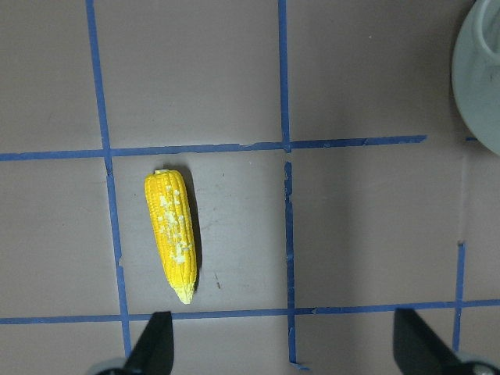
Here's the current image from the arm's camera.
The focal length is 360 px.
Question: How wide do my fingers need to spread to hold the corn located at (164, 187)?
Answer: about 4.8cm

